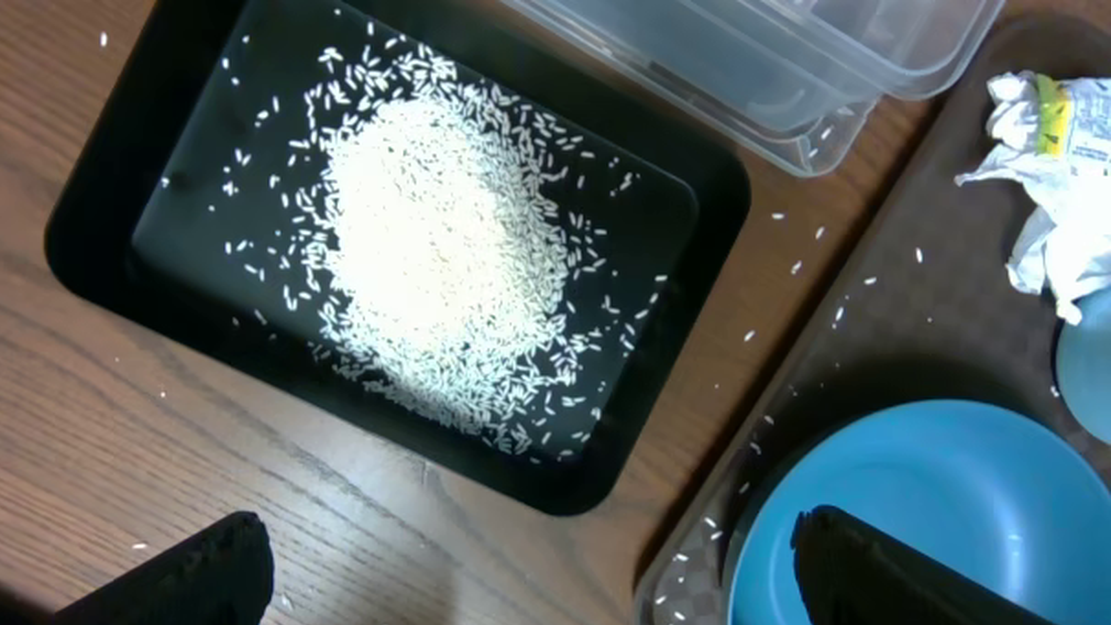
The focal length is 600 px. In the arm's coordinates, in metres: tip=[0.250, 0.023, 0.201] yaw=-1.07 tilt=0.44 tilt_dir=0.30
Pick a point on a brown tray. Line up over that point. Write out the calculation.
Brown tray: pixel (937, 336)
Spot straight below the gripper: (487, 388)
Error right in the image ≈ 0.242 m
Error up in the image ≈ 0.029 m
Image right, in the arm's axes = (cos(yaw), sin(yaw)) = (cos(-1.07), sin(-1.07)) = (0.480, -0.877)
Image up, in the arm's axes = (-sin(yaw), cos(yaw)) = (0.877, 0.480)
Move = error right × image right + error up × image up = 0.242 × (0.480, -0.877) + 0.029 × (0.877, 0.480) = (0.142, -0.198) m
Target = tip + move = (0.250, 0.023) + (0.142, -0.198) = (0.392, -0.175) m
Distance to move = √(0.142² + (-0.198)²) = 0.244 m
Lined up before moving (within 0.02 m)? 0.244 ≥ 0.02, so no
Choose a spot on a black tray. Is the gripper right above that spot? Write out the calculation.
Black tray: pixel (164, 283)
Spot straight below the gripper: (487, 388)
Error right in the image ≈ -0.159 m
Error up in the image ≈ 0.052 m
Image right, in the arm's axes = (cos(yaw), sin(yaw)) = (cos(-1.07), sin(-1.07)) = (0.480, -0.877)
Image up, in the arm's axes = (-sin(yaw), cos(yaw)) = (0.877, 0.480)
Move = error right × image right + error up × image up = -0.159 × (0.480, -0.877) + 0.052 × (0.877, 0.480) = (-0.031, 0.164) m
Target = tip + move = (0.250, 0.023) + (-0.031, 0.164) = (0.219, 0.187) m
Distance to move = √((-0.031)² + 0.164²) = 0.167 m
Lined up (within 0.02 m)? 0.167 ≥ 0.02, so no
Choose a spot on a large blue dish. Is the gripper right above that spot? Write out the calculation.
Large blue dish: pixel (946, 470)
Spot straight below the gripper: (487, 388)
Error right in the image ≈ 0.245 m
Error up in the image ≈ -0.042 m
Image right, in the arm's axes = (cos(yaw), sin(yaw)) = (cos(-1.07), sin(-1.07)) = (0.480, -0.877)
Image up, in the arm's axes = (-sin(yaw), cos(yaw)) = (0.877, 0.480)
Move = error right × image right + error up × image up = 0.245 × (0.480, -0.877) + (-0.042) × (0.877, 0.480) = (0.081, -0.235) m
Target = tip + move = (0.250, 0.023) + (0.081, -0.235) = (0.331, -0.212) m
Distance to move = √(0.081² + (-0.235)²) = 0.249 m
Lined up (within 0.02 m)? 0.249 ≥ 0.02, so no
